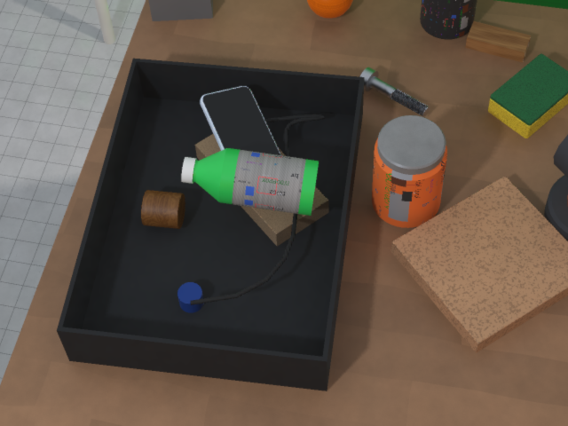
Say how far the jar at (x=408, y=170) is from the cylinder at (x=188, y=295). About 1.0 ft
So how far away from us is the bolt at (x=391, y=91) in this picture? About 4.9 ft
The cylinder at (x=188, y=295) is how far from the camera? About 4.3 ft
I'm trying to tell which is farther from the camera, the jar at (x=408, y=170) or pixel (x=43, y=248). Pixel (x=43, y=248)
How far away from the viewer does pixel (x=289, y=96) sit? About 4.8 ft
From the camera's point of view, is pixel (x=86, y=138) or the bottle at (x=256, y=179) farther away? Pixel (x=86, y=138)
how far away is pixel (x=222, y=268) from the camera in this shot About 4.5 ft
